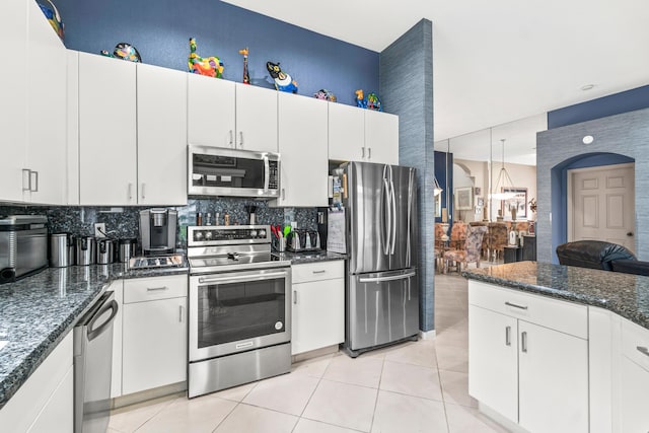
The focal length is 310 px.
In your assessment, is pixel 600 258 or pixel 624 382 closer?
pixel 624 382

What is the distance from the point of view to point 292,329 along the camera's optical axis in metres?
2.45

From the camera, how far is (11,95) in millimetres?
1338

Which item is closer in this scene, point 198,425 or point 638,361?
point 638,361

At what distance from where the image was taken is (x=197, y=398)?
2053 mm

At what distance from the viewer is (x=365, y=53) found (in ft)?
11.8

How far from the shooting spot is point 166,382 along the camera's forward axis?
1988mm

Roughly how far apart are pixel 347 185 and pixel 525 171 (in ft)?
35.4

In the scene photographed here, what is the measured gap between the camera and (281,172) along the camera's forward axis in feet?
8.82

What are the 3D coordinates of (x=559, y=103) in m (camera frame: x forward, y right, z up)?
(5.31, 4.07, 1.95)

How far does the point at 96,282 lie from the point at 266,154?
1.45 m

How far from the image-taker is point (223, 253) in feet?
8.43

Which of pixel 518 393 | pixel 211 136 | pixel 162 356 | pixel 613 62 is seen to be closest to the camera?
pixel 518 393

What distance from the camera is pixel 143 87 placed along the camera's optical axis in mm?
2184

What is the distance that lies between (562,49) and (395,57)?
1.97m

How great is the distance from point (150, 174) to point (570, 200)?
273 inches

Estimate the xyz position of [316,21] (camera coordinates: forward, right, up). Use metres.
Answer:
(3.09, -0.08, 1.96)

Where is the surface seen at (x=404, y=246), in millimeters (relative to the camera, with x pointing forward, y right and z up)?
(2865, 745, -285)

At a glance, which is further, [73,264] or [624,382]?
[73,264]

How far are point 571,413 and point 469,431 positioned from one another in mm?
557

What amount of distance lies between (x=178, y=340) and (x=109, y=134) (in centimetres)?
147

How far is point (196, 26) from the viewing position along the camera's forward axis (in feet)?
8.81

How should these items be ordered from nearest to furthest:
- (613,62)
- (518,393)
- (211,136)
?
(518,393) < (211,136) < (613,62)
